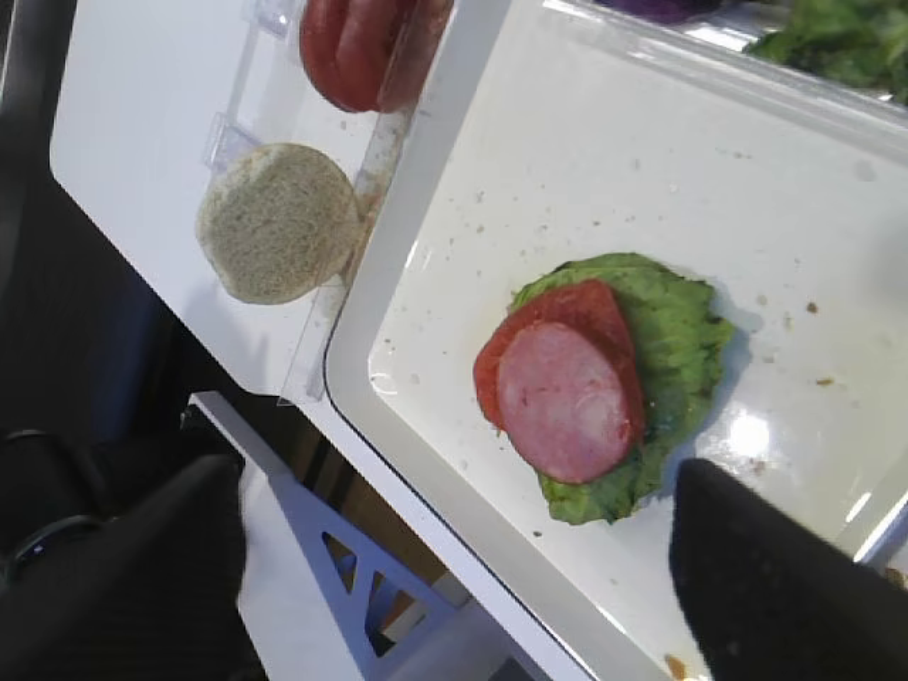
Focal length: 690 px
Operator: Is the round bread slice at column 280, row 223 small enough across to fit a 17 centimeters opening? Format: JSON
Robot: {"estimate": true}
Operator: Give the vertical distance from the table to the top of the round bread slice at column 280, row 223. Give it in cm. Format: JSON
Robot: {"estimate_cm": 8.8}
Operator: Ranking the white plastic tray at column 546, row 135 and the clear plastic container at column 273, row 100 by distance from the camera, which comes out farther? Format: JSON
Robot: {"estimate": "clear plastic container"}
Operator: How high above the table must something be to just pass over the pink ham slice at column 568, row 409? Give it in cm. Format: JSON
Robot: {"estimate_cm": 4.6}
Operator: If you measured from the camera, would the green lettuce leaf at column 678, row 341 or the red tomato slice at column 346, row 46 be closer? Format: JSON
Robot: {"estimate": "green lettuce leaf"}
